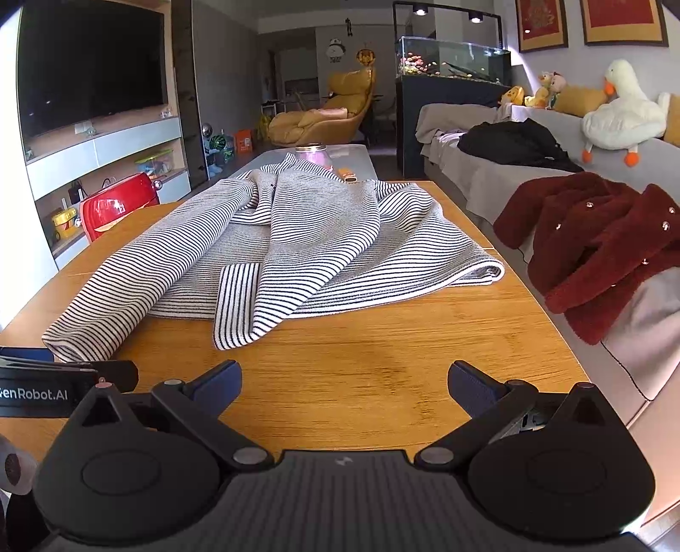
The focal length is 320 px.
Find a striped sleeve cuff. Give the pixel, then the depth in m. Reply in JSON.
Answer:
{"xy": [235, 305], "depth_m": 0.214}

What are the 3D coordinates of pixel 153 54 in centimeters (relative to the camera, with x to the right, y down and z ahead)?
(-158.1, -193.7, 171.8)

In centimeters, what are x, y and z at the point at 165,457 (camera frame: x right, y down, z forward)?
(-3.5, 3.3, 4.9)

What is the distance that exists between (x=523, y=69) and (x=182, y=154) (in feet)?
9.845

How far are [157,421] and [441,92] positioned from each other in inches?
104.39

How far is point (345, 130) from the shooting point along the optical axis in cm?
224.4

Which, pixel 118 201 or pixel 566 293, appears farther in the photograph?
pixel 118 201

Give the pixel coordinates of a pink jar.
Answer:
(315, 154)

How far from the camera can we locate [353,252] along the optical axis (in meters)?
0.266

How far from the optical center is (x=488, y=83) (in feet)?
6.462

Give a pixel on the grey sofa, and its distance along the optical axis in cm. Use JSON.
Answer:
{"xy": [488, 178], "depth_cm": 109.7}

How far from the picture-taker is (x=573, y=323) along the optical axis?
51.2 cm

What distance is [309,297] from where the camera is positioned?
0.745ft

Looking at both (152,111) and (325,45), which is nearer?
(152,111)

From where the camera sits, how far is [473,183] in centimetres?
121.8

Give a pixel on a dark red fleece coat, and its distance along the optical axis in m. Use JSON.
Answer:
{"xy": [595, 246], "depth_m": 0.459}

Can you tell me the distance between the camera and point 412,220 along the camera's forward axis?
32.8cm

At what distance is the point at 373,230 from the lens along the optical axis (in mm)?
294

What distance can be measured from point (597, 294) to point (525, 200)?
0.443m

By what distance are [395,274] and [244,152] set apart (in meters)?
4.700

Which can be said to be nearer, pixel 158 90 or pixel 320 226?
pixel 320 226
